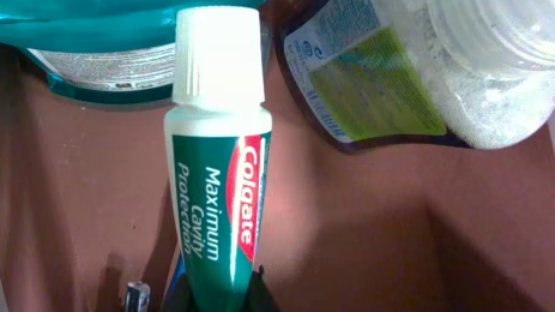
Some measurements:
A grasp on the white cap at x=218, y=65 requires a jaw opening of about 0.015 m.
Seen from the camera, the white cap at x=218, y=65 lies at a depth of 0.069 m.
